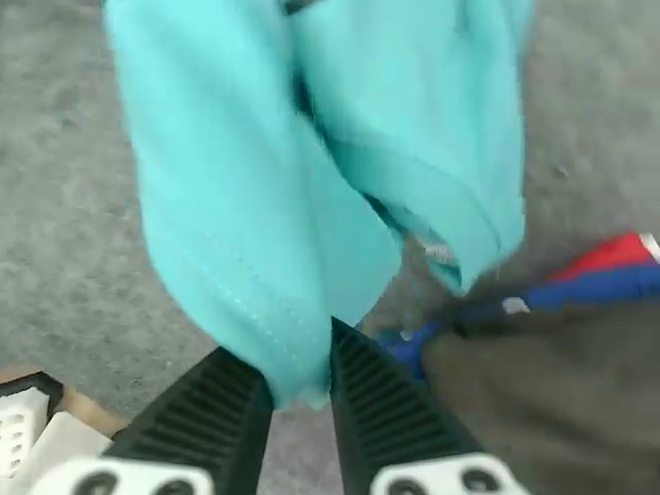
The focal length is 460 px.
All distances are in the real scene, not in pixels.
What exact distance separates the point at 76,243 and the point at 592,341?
0.245 meters

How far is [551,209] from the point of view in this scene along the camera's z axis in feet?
0.825

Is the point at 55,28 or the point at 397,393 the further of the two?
the point at 55,28

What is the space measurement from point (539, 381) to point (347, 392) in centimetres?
14.6

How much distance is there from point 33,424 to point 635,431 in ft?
0.980

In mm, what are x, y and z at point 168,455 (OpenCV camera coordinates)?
(-29, 36, 80)

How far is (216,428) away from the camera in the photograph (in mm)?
88

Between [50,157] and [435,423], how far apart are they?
8.04 inches

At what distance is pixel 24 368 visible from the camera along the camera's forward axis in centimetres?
23.8

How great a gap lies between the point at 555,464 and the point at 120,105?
0.256 m

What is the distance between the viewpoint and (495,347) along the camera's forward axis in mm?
205

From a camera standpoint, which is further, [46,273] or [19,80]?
[46,273]

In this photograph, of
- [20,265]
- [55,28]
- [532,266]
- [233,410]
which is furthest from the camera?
[532,266]

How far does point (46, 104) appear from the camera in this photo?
0.202m

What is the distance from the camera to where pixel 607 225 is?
0.852 feet

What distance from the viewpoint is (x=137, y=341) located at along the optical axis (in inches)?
9.52

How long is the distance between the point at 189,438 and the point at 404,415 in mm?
41

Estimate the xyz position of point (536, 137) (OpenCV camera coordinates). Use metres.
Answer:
(0.100, -0.056, 0.238)

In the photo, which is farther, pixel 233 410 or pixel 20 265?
pixel 20 265

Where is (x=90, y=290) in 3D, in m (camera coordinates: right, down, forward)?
(-0.123, 0.021, 0.230)

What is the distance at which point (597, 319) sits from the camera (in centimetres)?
21.8

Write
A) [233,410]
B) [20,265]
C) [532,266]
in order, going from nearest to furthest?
[233,410] → [20,265] → [532,266]

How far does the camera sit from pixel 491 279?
25.9cm
